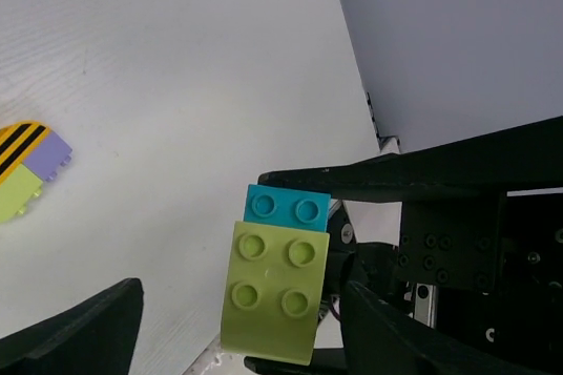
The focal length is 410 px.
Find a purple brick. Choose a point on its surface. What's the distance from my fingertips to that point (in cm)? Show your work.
Where the fingertips would meet: pixel (237, 288), depth ≈ 14.9 cm
Purple brick: pixel (50, 155), depth ≈ 28.5 cm
Ahead = object depth - fingertip depth = 28.5 - 14.9 = 13.6 cm
Right of the fingertips ≈ -13.6 cm
Down from the fingertips ≈ -7.7 cm
Straight-line distance = √(ahead² + right² + down²) = √(13.6² + (-13.6)² + (-7.7)²) = 20.7 cm
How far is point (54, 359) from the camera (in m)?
0.08
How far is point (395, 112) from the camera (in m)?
0.66
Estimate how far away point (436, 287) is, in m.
0.19
